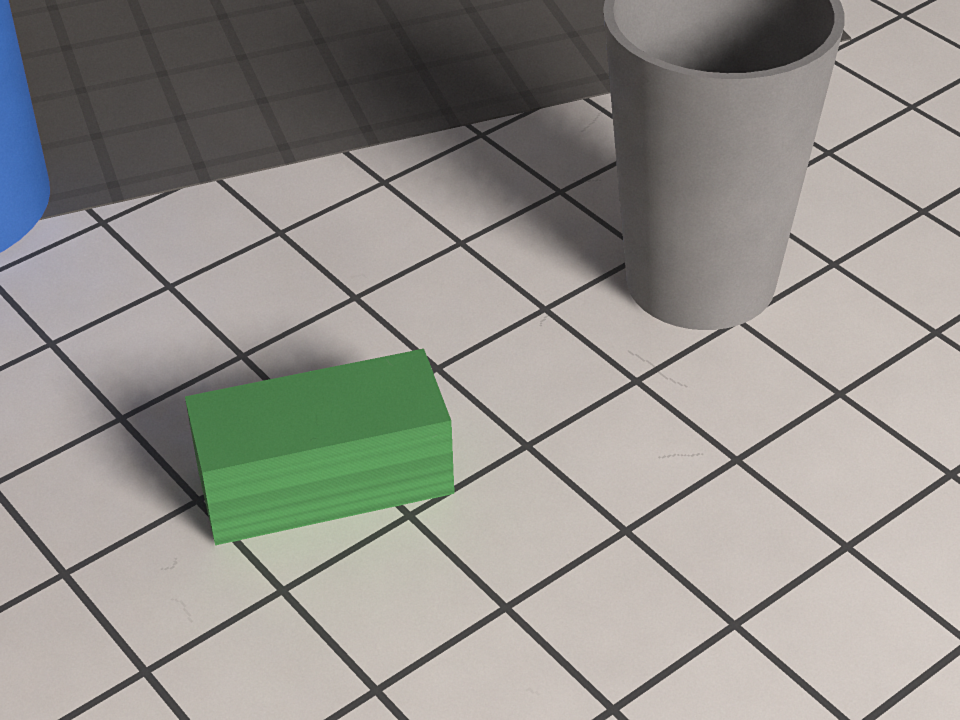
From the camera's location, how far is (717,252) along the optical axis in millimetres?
568

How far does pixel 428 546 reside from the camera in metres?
0.528

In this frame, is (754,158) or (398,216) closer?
(754,158)

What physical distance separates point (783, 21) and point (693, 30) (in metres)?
0.029

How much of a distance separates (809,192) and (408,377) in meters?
0.190

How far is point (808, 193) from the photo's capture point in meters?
0.648

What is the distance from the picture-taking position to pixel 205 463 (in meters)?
0.512

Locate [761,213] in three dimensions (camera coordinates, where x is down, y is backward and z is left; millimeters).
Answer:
(-45, -559, -87)

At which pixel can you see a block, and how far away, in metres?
(321, 445), 0.516 metres

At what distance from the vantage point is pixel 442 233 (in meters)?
0.635

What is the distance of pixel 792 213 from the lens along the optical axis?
22.67 inches

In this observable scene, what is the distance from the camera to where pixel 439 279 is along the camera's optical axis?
617mm

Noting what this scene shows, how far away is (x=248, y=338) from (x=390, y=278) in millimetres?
54

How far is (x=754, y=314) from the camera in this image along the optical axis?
1.961 feet

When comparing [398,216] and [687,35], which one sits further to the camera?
[398,216]

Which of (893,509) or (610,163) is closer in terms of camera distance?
(893,509)

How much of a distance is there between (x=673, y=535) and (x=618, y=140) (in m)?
0.125

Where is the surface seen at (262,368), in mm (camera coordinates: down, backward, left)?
(3, -586, 70)
